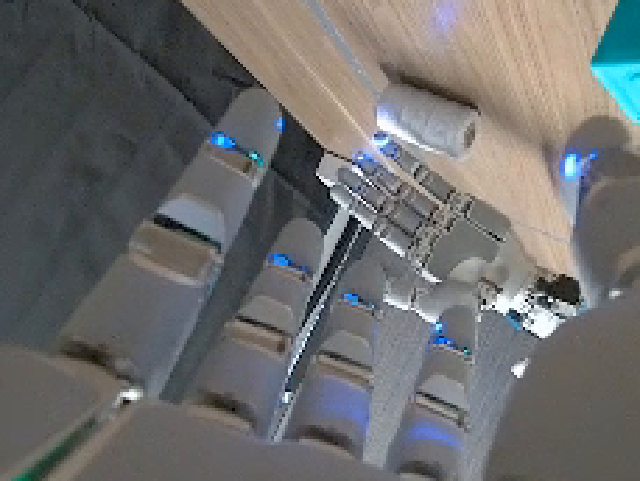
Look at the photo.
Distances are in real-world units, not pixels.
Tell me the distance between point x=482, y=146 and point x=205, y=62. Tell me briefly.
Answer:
Straight line: 47.2 cm.
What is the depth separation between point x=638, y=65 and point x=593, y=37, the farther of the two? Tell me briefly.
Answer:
About 9.2 cm further away.
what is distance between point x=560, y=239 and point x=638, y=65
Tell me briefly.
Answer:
Roughly 57.0 cm in a straight line.
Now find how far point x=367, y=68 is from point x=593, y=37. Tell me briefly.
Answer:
approx 30.3 cm
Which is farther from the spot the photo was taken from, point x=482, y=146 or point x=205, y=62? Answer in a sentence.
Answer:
Point x=205, y=62 sits farther back.
